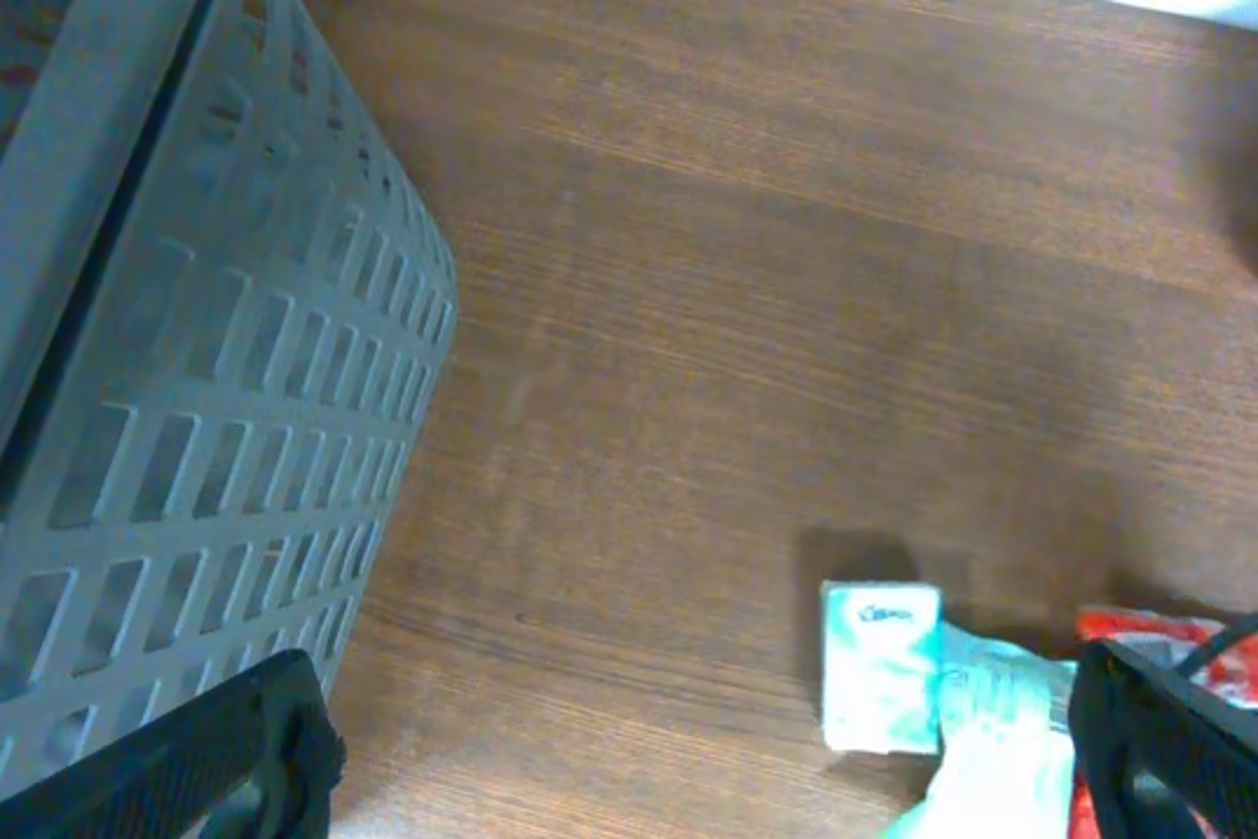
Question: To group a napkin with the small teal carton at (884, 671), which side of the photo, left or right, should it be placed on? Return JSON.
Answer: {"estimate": "right"}

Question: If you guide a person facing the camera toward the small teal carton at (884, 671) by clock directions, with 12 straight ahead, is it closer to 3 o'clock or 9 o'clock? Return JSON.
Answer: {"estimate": "9 o'clock"}

